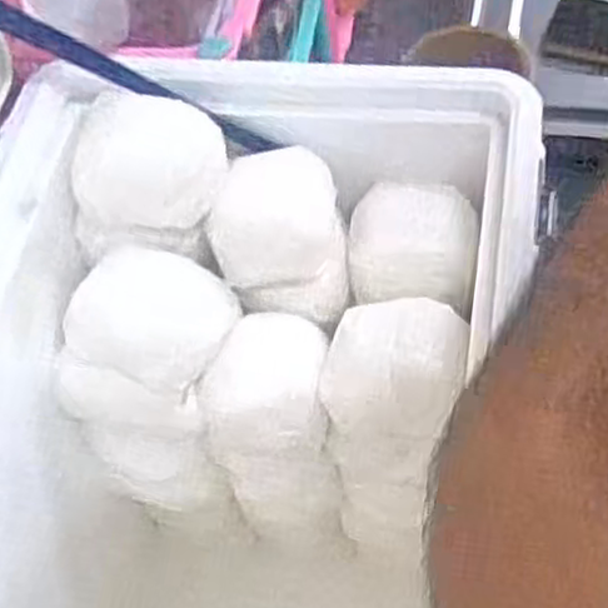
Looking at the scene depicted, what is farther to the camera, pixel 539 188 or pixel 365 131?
pixel 365 131

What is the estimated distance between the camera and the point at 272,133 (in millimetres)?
578

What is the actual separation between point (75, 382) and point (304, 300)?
0.470ft

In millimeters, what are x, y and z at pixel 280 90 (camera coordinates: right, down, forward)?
(-12, -128, 568)

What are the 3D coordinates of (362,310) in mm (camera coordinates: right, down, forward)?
(35, 4, 532)

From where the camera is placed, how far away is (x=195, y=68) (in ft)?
1.88

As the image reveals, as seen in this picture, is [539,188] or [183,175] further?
[183,175]

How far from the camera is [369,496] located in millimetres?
567

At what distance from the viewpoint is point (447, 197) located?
0.55 m

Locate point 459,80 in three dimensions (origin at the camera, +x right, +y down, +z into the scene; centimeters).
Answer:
(9.3, -13.1, 54.2)

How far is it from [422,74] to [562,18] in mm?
431

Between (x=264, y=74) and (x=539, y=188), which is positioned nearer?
(x=539, y=188)

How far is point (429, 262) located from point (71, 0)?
0.858ft

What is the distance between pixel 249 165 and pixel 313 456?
0.18 meters

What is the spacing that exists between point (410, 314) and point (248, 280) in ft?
0.35

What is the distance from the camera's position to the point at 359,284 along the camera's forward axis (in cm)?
55.7

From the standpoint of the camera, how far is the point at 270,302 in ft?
1.85

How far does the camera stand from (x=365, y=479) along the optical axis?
21.89 inches

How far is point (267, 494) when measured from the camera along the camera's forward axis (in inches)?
23.75

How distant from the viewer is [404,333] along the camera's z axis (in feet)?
1.67

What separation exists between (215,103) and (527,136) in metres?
0.19
